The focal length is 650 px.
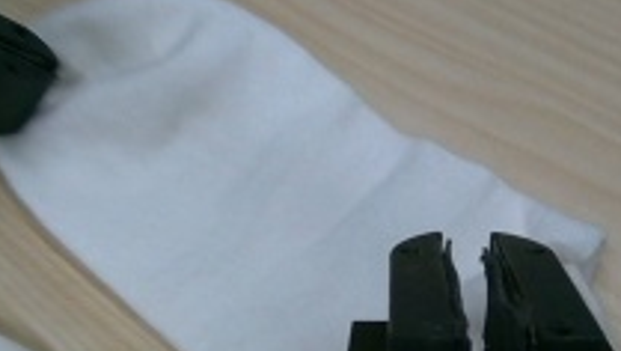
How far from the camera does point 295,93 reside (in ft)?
0.63

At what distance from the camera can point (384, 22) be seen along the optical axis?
20.9 centimetres

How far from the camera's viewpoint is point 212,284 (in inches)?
6.20

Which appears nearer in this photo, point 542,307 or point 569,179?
point 542,307

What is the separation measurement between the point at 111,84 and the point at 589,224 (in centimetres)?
13.9

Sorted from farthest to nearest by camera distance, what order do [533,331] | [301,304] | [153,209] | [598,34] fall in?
[598,34], [153,209], [301,304], [533,331]

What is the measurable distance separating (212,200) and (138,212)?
0.061ft

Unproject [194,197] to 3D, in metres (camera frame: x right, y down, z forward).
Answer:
(-0.029, 0.006, 0.174)

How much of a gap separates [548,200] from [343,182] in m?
0.05

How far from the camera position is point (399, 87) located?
0.19m

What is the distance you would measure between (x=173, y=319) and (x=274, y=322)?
2.3 cm

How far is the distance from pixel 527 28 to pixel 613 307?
9.8cm

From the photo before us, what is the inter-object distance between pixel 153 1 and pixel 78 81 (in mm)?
36

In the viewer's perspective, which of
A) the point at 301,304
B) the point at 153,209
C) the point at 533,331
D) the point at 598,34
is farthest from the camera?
the point at 598,34

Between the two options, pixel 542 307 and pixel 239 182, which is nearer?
pixel 542 307

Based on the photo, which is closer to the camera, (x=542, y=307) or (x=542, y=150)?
(x=542, y=307)

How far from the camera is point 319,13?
0.703ft

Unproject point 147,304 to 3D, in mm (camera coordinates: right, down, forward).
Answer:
(-38, 30, 156)

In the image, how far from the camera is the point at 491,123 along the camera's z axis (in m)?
0.18

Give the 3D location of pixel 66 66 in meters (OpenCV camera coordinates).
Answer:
(-0.069, -0.030, 0.203)

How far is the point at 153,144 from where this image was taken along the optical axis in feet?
0.61

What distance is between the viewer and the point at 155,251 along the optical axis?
0.17m

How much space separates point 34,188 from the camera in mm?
182
